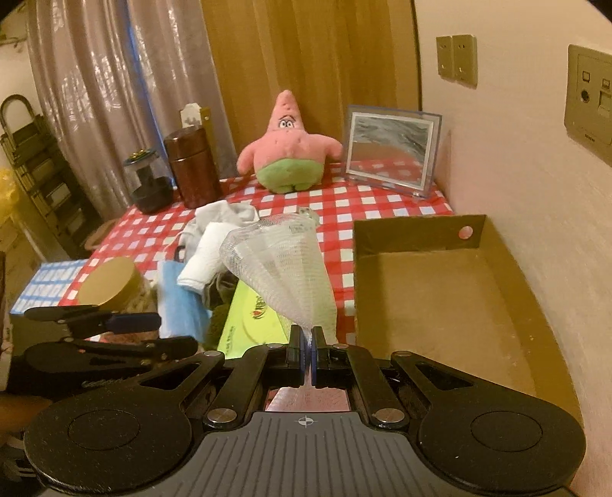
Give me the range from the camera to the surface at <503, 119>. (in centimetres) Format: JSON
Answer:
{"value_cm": 27}
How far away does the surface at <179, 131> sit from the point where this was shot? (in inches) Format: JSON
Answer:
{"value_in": 24}
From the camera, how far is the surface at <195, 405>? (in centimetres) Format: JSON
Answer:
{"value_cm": 7}
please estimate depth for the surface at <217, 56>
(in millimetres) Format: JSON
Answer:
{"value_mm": 551}
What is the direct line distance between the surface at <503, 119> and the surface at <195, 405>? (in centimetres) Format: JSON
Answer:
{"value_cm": 42}
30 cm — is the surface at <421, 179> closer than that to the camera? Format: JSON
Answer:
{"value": false}
